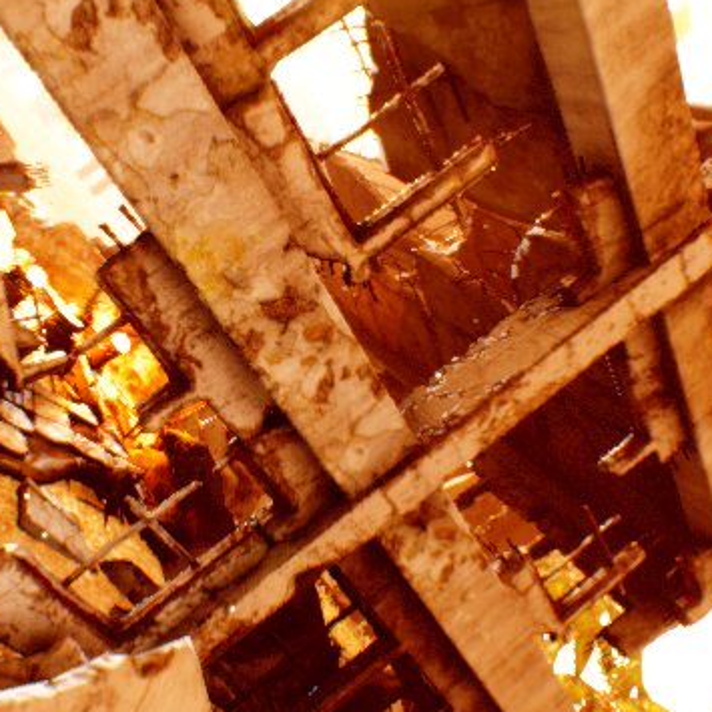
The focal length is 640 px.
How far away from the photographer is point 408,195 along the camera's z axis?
170 inches

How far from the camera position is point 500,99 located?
5.62 meters

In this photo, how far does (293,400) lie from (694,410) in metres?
4.18

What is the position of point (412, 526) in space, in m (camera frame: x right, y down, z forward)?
(0.40, 1.34, 5.43)

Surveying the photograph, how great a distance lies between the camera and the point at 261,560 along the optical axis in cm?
491

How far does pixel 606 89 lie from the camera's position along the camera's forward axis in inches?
178

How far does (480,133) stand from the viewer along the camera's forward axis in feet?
21.2

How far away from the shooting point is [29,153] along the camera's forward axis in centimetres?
5735

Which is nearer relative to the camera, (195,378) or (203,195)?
(203,195)

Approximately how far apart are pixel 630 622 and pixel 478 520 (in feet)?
59.1

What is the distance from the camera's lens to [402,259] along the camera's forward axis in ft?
61.0

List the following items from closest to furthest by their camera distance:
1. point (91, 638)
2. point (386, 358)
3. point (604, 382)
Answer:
point (91, 638)
point (604, 382)
point (386, 358)

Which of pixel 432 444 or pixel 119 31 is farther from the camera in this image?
pixel 432 444

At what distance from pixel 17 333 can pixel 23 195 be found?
998 cm

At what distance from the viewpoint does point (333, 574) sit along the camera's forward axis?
554 centimetres

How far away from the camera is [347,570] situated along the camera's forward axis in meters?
5.48

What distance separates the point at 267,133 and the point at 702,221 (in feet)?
12.4

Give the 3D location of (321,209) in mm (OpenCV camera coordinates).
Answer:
(-232, -925, 3958)

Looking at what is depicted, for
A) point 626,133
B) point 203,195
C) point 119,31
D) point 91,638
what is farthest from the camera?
point 626,133

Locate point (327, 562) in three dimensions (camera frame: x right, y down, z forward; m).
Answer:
(-0.27, 1.63, 5.33)

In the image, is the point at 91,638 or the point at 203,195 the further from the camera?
the point at 91,638

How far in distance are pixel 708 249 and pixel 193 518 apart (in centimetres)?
780

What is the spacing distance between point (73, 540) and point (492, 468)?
7431 millimetres
